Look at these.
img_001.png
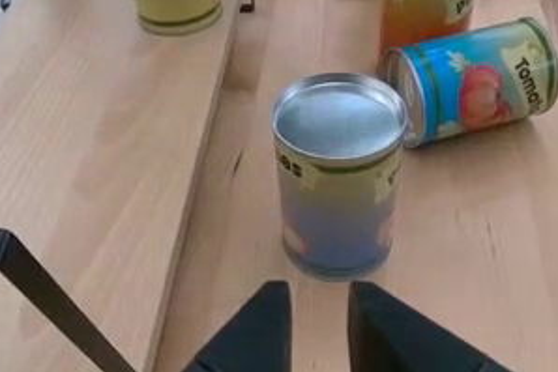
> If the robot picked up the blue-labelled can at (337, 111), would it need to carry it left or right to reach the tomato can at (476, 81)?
Right
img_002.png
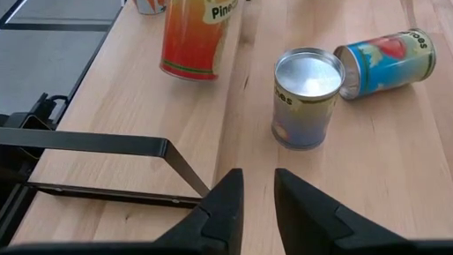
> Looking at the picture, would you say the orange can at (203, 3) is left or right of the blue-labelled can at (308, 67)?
Left
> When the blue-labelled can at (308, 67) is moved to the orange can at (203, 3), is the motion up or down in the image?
Up
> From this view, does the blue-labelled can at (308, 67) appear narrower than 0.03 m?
No
